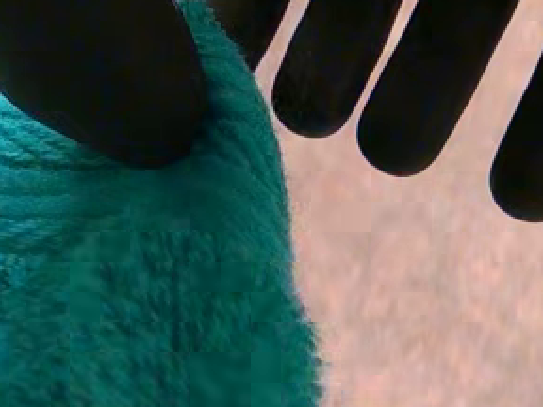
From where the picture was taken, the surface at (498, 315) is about 69.9 cm away.
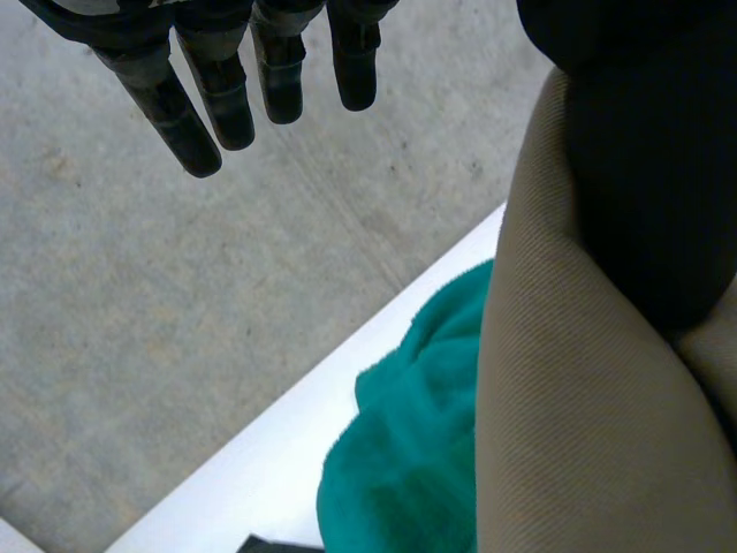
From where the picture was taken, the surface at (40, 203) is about 53.7 cm away.
